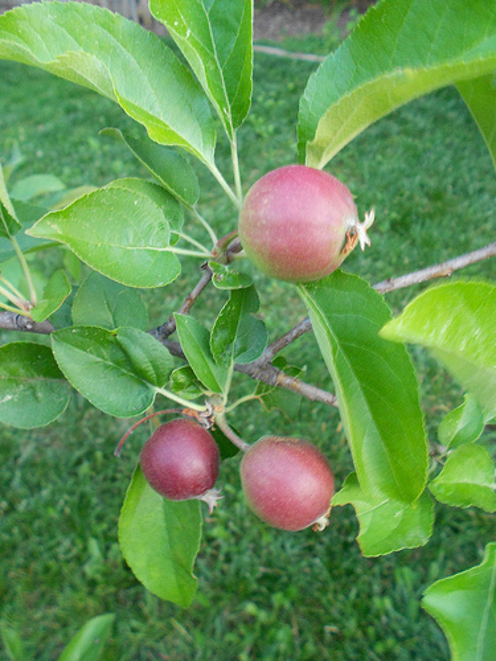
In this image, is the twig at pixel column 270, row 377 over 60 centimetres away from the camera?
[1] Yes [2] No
2
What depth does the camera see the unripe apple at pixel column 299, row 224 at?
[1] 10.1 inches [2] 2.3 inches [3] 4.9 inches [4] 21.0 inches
1
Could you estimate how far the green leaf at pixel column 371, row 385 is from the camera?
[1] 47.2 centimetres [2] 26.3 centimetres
2
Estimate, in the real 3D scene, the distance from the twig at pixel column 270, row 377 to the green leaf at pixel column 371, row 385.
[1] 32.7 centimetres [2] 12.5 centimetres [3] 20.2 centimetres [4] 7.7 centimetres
4
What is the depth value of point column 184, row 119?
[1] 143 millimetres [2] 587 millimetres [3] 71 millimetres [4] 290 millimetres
4
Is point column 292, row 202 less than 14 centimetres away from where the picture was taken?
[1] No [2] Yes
1
